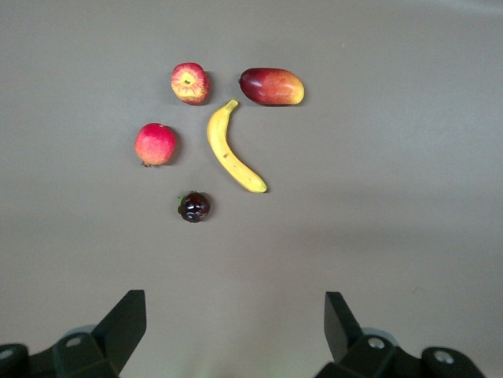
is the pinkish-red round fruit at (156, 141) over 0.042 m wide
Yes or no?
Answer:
yes
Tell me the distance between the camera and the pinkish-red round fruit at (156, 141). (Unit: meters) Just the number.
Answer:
0.562
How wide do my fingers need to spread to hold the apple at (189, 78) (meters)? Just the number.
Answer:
0.070
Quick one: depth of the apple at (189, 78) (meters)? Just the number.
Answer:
0.546
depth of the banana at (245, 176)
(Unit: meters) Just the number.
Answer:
0.596
